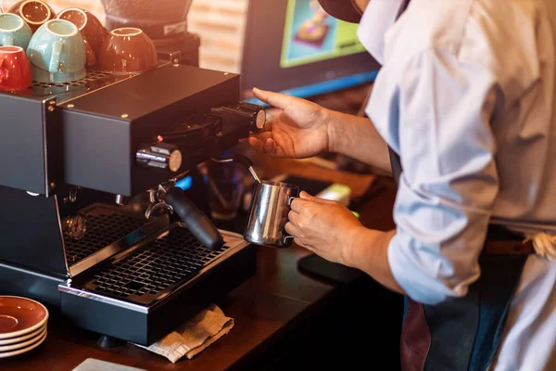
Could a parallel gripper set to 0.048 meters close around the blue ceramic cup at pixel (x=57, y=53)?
no
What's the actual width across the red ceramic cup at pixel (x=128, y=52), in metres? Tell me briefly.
Around 0.08 meters across.
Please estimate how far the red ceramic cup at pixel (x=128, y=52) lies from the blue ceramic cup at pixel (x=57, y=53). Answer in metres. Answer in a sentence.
They're about 0.11 meters apart.
